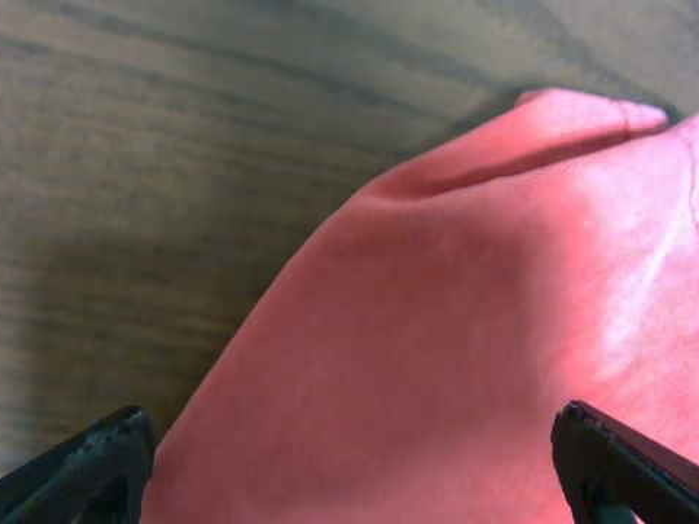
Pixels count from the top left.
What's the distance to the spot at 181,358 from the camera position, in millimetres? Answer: 114
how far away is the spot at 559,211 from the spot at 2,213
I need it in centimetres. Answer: 14.3
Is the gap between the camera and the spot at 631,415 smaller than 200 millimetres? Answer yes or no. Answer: Yes
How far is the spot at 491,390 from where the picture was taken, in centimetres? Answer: 12.3
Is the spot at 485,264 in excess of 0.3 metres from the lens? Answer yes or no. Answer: No
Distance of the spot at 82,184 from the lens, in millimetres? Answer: 115
